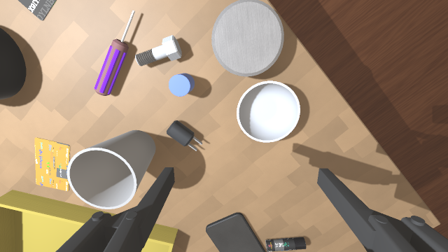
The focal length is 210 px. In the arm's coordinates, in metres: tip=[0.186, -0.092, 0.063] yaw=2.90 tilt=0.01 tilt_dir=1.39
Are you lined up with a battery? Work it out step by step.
Battery: pixel (285, 244)
Where the gripper would land: (237, 119)
Offset right in the image ~ 0.084 m
Offset up in the image ~ -0.220 m
Image right, in the arm's axes = (cos(yaw), sin(yaw)) = (cos(2.90), sin(2.90)) = (-0.971, 0.239)
Image up, in the arm's axes = (-sin(yaw), cos(yaw)) = (-0.239, -0.971)
Move = offset right * image right + offset up * image up = 0.084 * (-0.971, 0.239) + (-0.220) * (-0.239, -0.971) = (-0.029, 0.234) m
Target = tip + move = (0.186, -0.092) + (-0.029, 0.234) = (0.157, 0.142) m
Length of the move = sqrt((-0.029)**2 + 0.234**2) = 0.236 m
Lined up (within 0.02 m)? 0.236 >= 0.02, so no
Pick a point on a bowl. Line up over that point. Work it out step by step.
Bowl: pixel (268, 111)
Where the gripper would land: (237, 119)
Offset right in the image ~ 0.044 m
Offset up in the image ~ 0.006 m
Image right, in the arm's axes = (cos(yaw), sin(yaw)) = (cos(2.90), sin(2.90)) = (-0.971, 0.239)
Image up, in the arm's axes = (-sin(yaw), cos(yaw)) = (-0.239, -0.971)
Move = offset right * image right + offset up * image up = 0.044 * (-0.971, 0.239) + 0.006 * (-0.239, -0.971) = (-0.044, 0.005) m
Target = tip + move = (0.186, -0.092) + (-0.044, 0.005) = (0.142, -0.087) m
Length of the move = sqrt((-0.044)**2 + 0.005**2) = 0.044 m
Lined up to begin with (within 0.02 m)? 0.044 >= 0.02, so no
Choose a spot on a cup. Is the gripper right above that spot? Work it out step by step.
Cup: pixel (109, 171)
Where the gripper would land: (237, 119)
Offset right in the image ~ -0.174 m
Offset up in the image ~ -0.070 m
Image right, in the arm's axes = (cos(yaw), sin(yaw)) = (cos(2.90), sin(2.90)) = (-0.971, 0.239)
Image up, in the arm's axes = (-sin(yaw), cos(yaw)) = (-0.239, -0.971)
Move = offset right * image right + offset up * image up = -0.174 * (-0.971, 0.239) + (-0.070) * (-0.239, -0.971) = (0.186, 0.026) m
Target = tip + move = (0.186, -0.092) + (0.186, 0.026) = (0.372, -0.066) m
Length of the move = sqrt(0.186**2 + 0.026**2) = 0.188 m
Lined up (within 0.02 m)? 0.188 >= 0.02, so no
